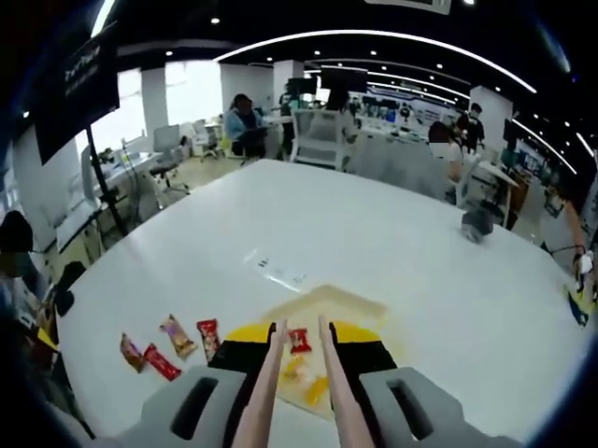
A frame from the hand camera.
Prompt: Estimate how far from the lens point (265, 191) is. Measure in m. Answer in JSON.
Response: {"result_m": 0.680}

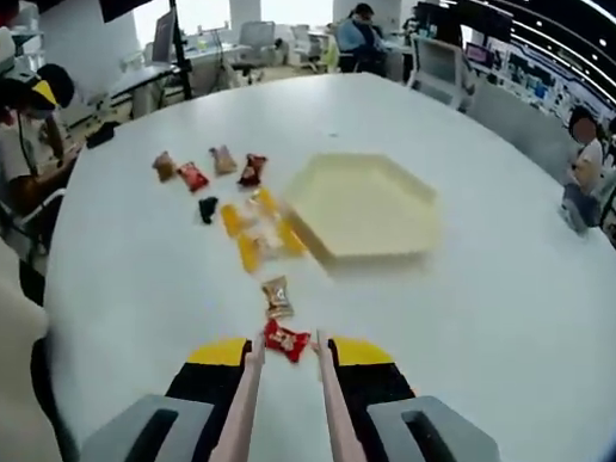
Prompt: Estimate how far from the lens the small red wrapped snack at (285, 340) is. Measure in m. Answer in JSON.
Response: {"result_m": 0.212}

